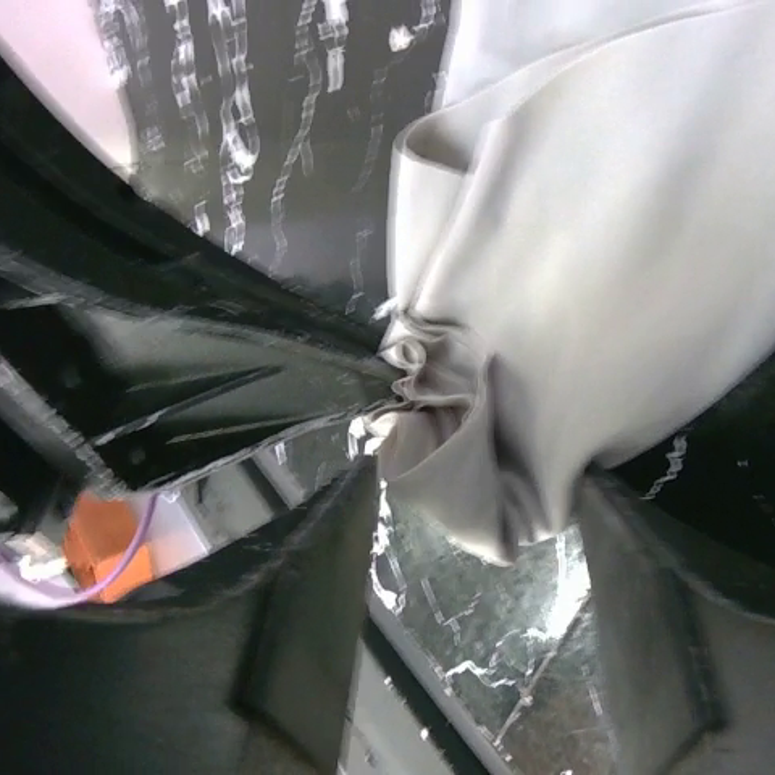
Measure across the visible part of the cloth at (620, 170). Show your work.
Real size ≈ 7.1 cm
Edge pixels: (530, 63), (771, 351)
Size in pixels = sqrt((771 - 530)^2 + (351 - 63)^2) = 376 px
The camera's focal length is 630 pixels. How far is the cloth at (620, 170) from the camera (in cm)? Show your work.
Depth = focal length * real size / size in pixels = 630 * 7.1 / 376 = 11.9 cm
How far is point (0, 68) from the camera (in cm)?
13.0
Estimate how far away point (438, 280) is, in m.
0.15
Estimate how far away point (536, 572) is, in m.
0.18
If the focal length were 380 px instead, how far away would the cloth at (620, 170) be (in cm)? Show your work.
Depth = focal length * real size / size in pixels = 380 * 7.1 / 376 = 7.2 cm
